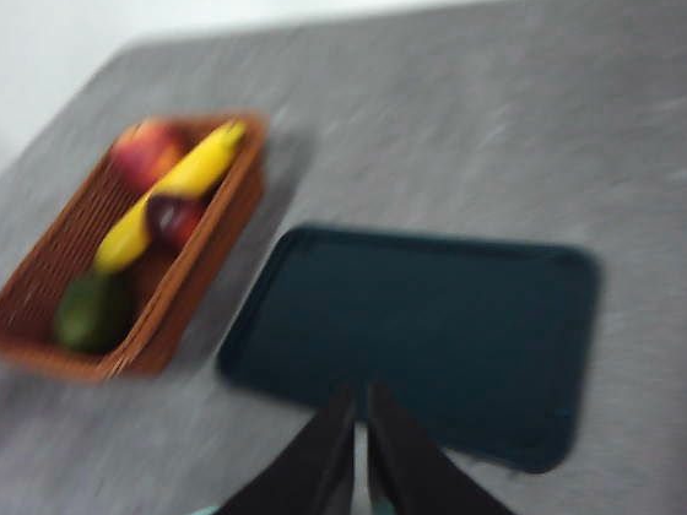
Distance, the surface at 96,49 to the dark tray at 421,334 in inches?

Approx. 31.7 inches.

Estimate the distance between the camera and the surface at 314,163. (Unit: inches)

Approx. 22.3 inches.

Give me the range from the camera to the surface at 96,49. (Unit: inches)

Approx. 36.5 inches.

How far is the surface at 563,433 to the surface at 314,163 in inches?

Approx. 13.9 inches.

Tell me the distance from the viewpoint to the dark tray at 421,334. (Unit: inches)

Approx. 15.5 inches.

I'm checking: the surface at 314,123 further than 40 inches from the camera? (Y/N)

N.

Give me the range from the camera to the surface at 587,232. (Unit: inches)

Approx. 15.8 inches.

